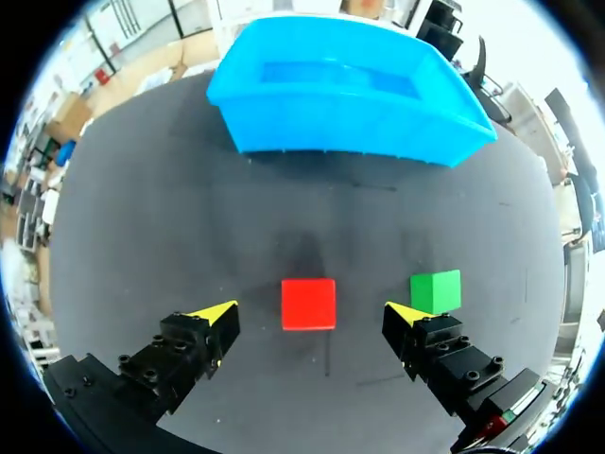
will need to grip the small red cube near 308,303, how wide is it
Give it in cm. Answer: That'd be about 3.1 cm.
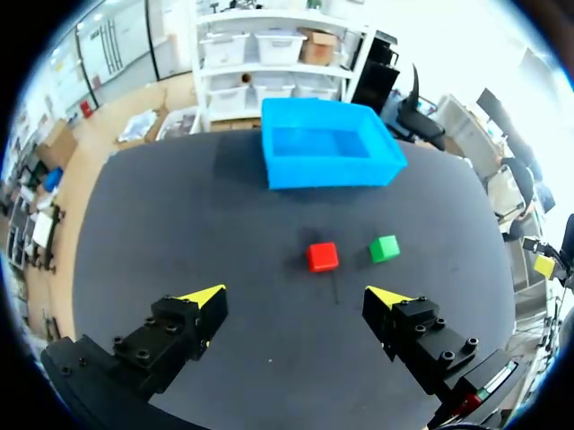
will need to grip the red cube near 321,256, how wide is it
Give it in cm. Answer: That'd be about 3.7 cm.
